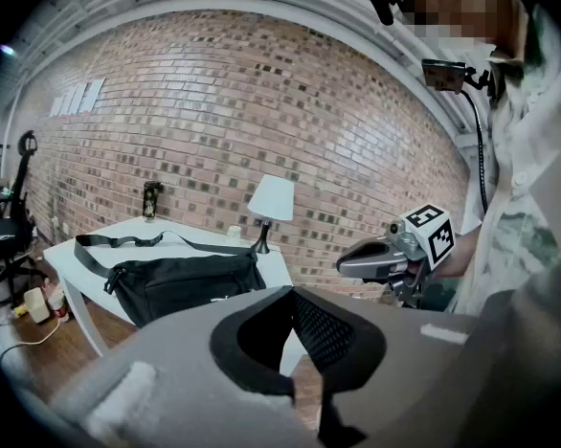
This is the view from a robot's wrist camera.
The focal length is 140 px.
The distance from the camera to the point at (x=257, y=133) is 69 cm.
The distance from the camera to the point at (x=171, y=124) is 60 cm.
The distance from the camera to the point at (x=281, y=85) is 63 cm.
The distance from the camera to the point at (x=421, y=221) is 17 cm.
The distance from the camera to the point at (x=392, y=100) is 73 cm.
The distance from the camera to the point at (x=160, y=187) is 67 cm.
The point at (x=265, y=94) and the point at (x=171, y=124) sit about 55 cm from each other.
